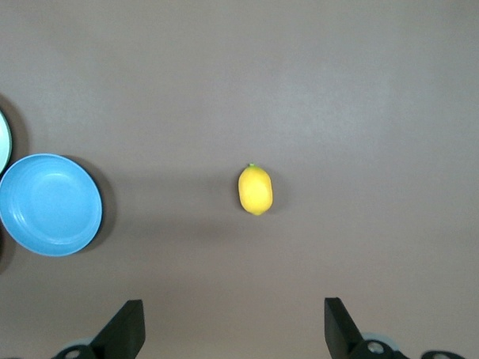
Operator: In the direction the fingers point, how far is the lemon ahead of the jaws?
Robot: 36.4 centimetres
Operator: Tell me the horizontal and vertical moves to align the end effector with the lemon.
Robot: right 1.3 centimetres / up 2.7 centimetres
